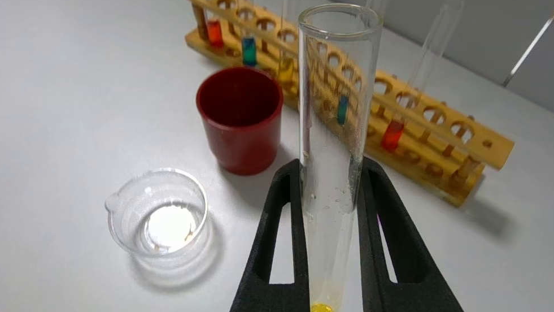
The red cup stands 8.9 centimetres high.
